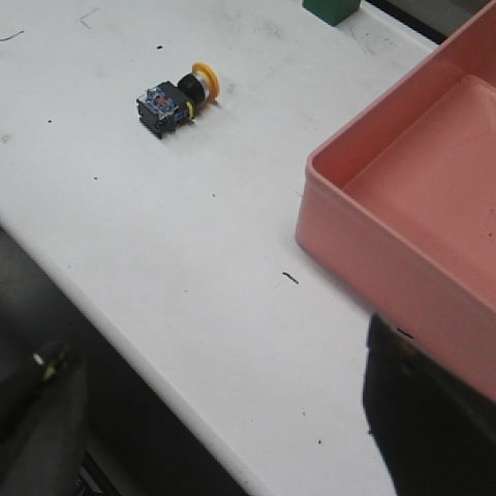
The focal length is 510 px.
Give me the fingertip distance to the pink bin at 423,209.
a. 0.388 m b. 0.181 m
a. 0.388 m
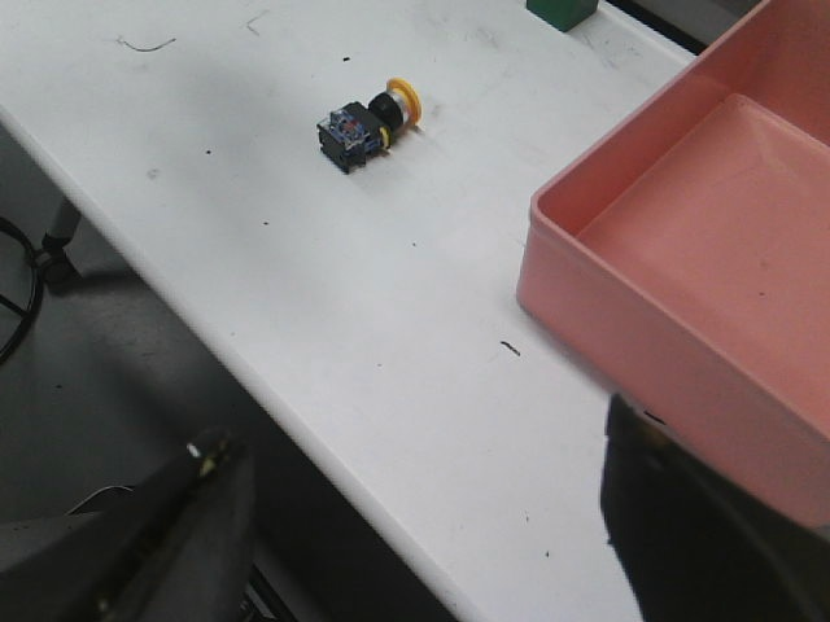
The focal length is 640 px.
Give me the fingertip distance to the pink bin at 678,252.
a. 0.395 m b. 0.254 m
a. 0.395 m
